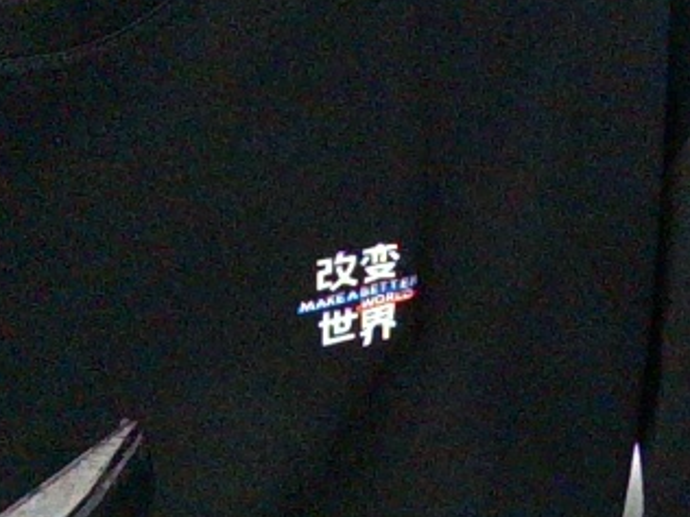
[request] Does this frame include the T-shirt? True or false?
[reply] True
